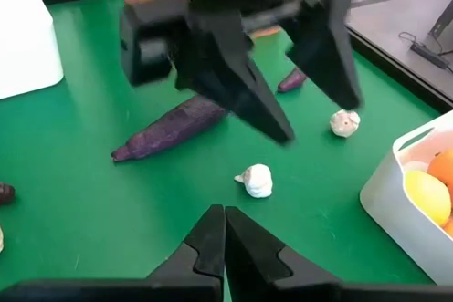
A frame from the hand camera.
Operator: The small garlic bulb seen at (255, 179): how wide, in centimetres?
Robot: Just about 3.3 centimetres.
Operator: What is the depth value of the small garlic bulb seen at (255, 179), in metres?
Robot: Looks like 0.304 metres.
